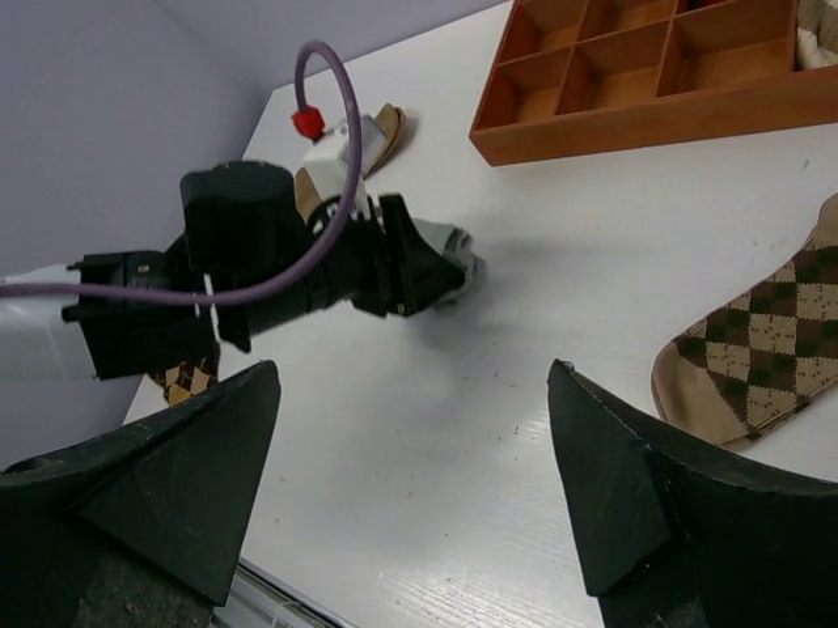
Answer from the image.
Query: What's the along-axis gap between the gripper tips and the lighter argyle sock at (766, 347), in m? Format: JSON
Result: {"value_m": 0.105}
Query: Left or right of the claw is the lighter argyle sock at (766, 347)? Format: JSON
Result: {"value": "right"}
